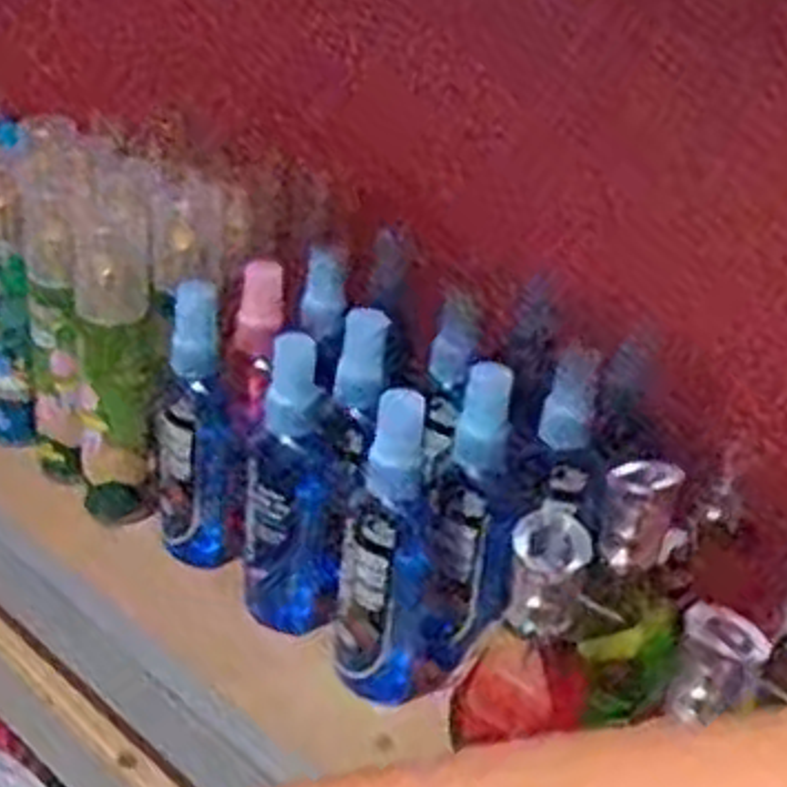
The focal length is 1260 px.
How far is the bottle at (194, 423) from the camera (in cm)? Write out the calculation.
Opposite edges: (192, 280), (203, 570)
Real size: about 14.3 cm
Size in the image = sqrt((203 - 192)^2 + (570 - 280)^2) = 290 px
Depth = focal length * real size / size in the image = 1260 * 14.3 / 290 = 62.1 cm
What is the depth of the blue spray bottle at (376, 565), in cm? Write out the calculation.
Opposite edges: (391, 387), (379, 706)
Real size: about 13.6 cm
Size in the image = sqrt((391 - 379)^2 + (706 - 387)^2) = 319 px
Depth = focal length * real size / size in the image = 1260 * 13.6 / 319 = 53.7 cm
